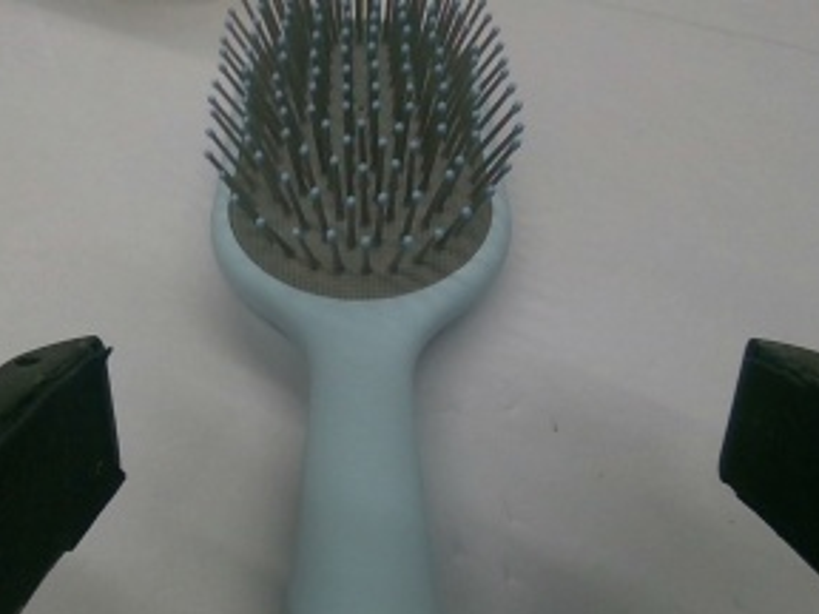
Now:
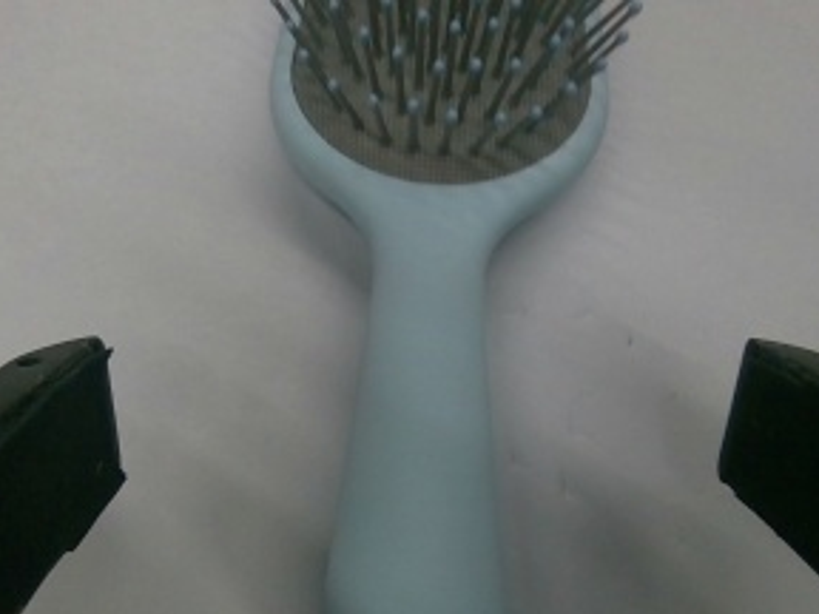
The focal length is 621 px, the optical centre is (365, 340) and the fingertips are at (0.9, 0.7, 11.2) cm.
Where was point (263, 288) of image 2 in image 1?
[210, 406]
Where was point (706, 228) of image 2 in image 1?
[616, 320]
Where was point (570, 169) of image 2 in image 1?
[482, 278]
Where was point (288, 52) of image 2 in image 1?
[225, 195]
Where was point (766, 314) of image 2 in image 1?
[681, 392]
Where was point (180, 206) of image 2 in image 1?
[131, 335]
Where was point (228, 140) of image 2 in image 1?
[175, 273]
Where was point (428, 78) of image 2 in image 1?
[346, 210]
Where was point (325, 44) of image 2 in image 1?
[257, 186]
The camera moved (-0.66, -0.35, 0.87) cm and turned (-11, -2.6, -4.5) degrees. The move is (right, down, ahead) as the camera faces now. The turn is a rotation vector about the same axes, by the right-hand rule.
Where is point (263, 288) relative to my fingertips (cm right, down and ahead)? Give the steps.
In image 1: (210, 406)
Lens distortion: small
Without the rotation = (210, 406) rotated by (11, 2.6, 4.5) degrees = (240, 275)
Parallax in x = 240 − 263 = -23 px
Pixels from centre = 240 − 365 = -125 px
Depth = (focal length × move right − pixels from centre × move ahead) / parallax = (621 × (-0.66) − (-125) × 0.87) / (-23) = (-409.86 − (-108.75)) / (-23) = -301.11 / (-23) = 13.1 cm
Right of the camera = (x − centre x) × depth / focal length = (263 − 365) × 13.1 / 621 = -2.2 cm
Down from the camera = (y − centre y) × depth / focal length = (288 − 340) × 13.1 / 621 = -1.1 cm
From the fingertips = (right, down, depth) − fingertips = (-2.2, -1.1, 13.1) − (0.9, 0.7, 11.2) = (-3.1, -1.8, 1.9) cm
If I closed now, would that point be between the fingertips? no
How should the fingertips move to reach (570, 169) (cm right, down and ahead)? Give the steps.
In image 1: (482, 278)
Lens distortion: small
Without the rotation = (482, 278) rotated by (11, 2.6, 4.5) degrees = (526, 164)
Parallax in x = 526 − 570 = -44 px
Pixels from centre = 526 − 365 = 161 px
Depth = (focal length × move right − pixels from centre × move ahead) / parallax = (621 × (-0.66) − 161 × 0.87) / (-44) = (-409.86 − 140.07) / (-44) = -549.93 / (-44) = 12.5 cm
Right of the camera = (x − centre x) × depth / focal length = (570 − 365) × 12.5 / 621 = 4.1 cm
Down from the camera = (y − centre y) × depth / focal length = (169 − 340) × 12.5 / 621 = -3.4 cm
From the fingertips = (right, down, depth) − fingertips = (4.1, -3.4, 12.5) − (0.9, 0.7, 11.2) = (3.2, -4.1, 1.3) cm
If I closed now, would that point be between the fingertips? no
